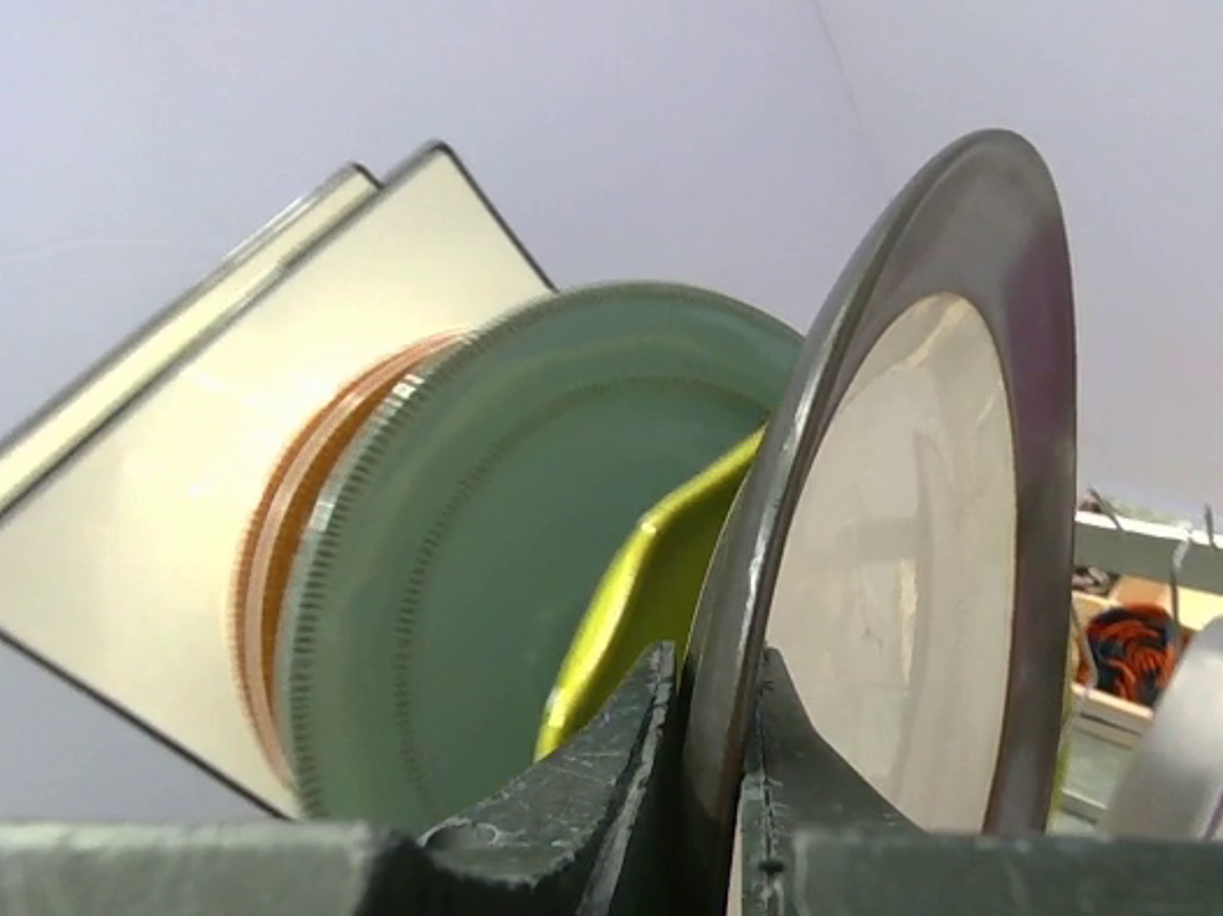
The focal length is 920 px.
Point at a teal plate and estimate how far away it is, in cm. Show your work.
Pixel: (466, 528)
Opposite edges: (302, 802), (659, 286)
Span in pixels = √((659 - 302)² + (802 - 286)²) = 627 px
True span ≈ 16.4 cm
Distance = focal length · true span / span in pixels = 920 · 16.4 / 627 = 24.1 cm
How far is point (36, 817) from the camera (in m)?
0.505
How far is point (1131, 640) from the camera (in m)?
0.633
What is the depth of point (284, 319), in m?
0.305
